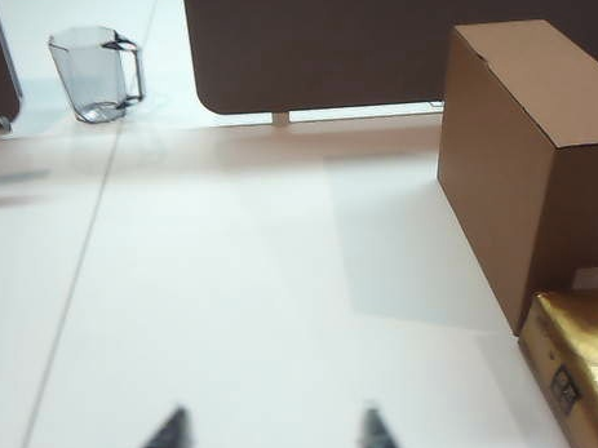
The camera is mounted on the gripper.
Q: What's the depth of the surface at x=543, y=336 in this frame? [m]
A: Approx. 0.405 meters.
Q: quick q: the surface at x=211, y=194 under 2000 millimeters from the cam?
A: Yes.
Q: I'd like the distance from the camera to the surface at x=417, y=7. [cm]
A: Approx. 65.6 centimeters.
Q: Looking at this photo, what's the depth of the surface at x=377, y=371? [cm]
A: Approx. 43.7 centimeters.
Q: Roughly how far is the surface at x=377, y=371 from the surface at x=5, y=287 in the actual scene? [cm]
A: Approx. 32.7 centimeters.
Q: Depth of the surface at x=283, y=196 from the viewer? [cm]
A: Approx. 62.3 centimeters.
